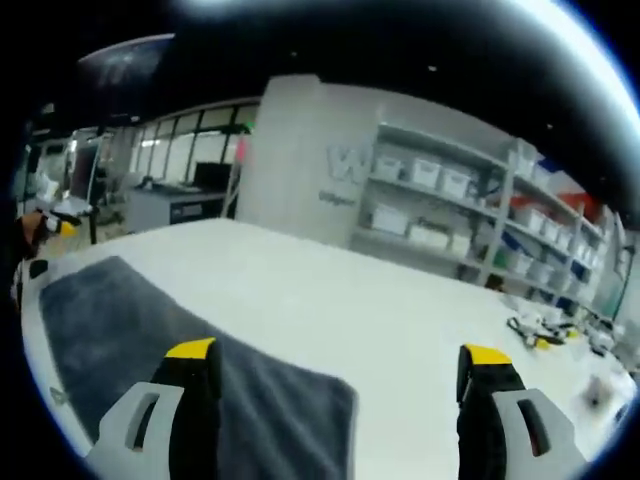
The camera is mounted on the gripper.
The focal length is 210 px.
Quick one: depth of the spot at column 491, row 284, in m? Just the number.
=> 2.1
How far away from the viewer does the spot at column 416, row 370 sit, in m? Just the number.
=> 0.3
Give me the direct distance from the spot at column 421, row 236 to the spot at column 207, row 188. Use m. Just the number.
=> 2.8
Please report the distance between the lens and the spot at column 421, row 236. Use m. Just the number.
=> 2.2
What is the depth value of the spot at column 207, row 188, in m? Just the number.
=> 2.4
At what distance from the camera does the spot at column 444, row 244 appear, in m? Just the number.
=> 2.1
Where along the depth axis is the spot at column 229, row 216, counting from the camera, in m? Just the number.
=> 2.7
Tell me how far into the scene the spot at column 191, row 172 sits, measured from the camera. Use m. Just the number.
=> 3.6
